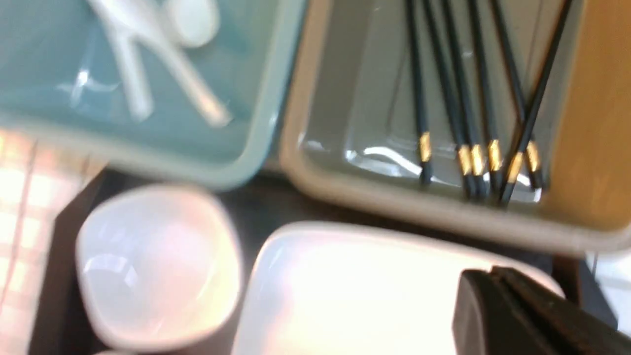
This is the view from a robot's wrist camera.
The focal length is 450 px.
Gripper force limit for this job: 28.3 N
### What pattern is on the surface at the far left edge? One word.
Grid

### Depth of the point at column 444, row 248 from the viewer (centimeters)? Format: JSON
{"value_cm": 33.9}

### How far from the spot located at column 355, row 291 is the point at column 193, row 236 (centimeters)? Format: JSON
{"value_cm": 13.9}

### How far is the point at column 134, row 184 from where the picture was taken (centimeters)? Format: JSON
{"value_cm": 37.6}

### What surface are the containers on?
They are on a dark surface, with a pale tiled area beside it.

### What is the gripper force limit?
The gripper force limit is 28.3 N.

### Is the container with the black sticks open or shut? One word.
Open

